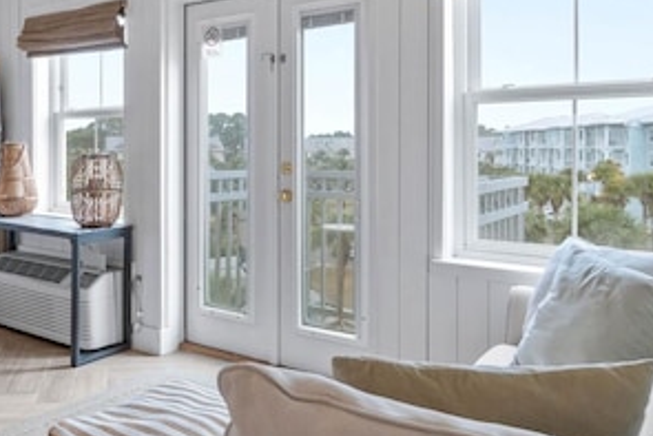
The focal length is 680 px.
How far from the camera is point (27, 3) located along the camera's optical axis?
405cm

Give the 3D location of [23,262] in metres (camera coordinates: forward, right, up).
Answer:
(3.89, -1.84, -0.28)

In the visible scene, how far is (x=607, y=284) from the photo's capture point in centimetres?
187

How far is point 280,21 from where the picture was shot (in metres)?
3.32

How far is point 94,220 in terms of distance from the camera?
142 inches

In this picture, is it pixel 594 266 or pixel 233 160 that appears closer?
pixel 594 266

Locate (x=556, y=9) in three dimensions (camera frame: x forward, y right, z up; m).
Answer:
(2.69, 0.85, 0.80)

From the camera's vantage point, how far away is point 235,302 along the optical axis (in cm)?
363

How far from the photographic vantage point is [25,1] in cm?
407

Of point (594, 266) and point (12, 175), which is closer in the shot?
point (594, 266)

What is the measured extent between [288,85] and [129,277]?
4.64 feet

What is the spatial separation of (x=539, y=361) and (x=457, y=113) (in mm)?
1282

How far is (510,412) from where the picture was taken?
1.02 metres

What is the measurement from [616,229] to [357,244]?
1.05 metres

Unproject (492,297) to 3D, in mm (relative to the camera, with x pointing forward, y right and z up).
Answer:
(2778, 602, -287)

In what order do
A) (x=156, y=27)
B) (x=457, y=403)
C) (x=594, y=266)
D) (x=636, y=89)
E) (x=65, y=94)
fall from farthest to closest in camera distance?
(x=65, y=94) > (x=156, y=27) > (x=636, y=89) > (x=594, y=266) > (x=457, y=403)

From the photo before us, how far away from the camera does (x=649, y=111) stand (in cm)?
258

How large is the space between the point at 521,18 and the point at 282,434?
2.32m

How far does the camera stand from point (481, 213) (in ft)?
9.53

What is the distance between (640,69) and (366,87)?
3.45 feet

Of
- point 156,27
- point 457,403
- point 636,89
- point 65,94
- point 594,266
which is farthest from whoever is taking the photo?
point 65,94

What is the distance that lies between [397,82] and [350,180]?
0.55 meters
